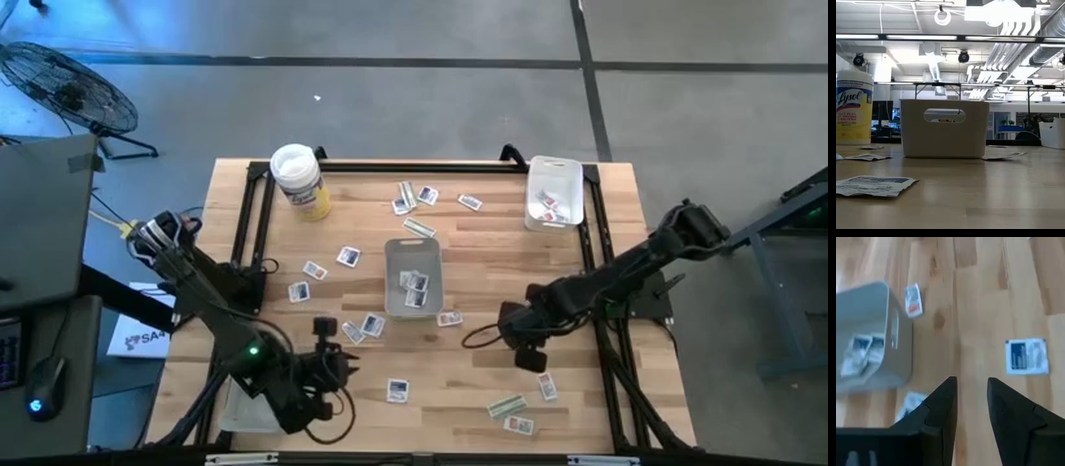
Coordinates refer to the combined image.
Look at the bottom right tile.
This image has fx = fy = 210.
the white square packet at x=1027, y=356 lateral side: right
